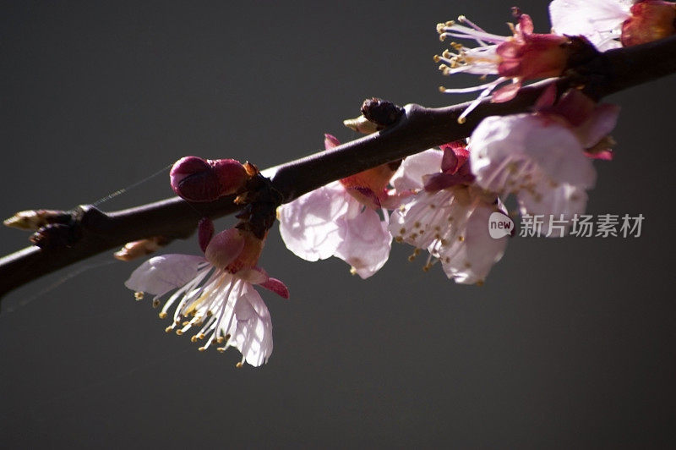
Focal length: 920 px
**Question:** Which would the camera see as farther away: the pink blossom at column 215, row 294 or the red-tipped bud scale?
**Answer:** My answer is the pink blossom.

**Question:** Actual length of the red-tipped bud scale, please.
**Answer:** About 1.1 centimeters.

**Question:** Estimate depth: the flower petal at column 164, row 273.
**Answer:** That's 14.2 centimeters.

